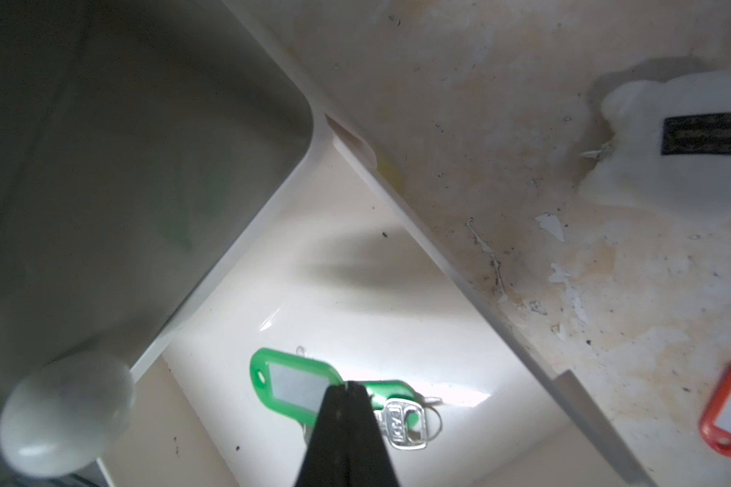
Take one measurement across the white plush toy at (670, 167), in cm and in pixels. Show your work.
Real size: about 6.2 cm
Edges: (670, 80), (670, 215)
Size in the image = 215 - 80 = 135 px
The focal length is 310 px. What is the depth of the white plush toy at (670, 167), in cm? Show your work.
Depth = focal length * real size / size in the image = 310 * 6.2 / 135 = 14.2 cm
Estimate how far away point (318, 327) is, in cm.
16.3
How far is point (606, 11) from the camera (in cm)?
18.3
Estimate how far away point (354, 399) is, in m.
0.084
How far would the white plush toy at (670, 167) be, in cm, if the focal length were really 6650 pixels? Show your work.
Depth = focal length * real size / size in the image = 6650 * 6.2 / 135 = 305.4 cm
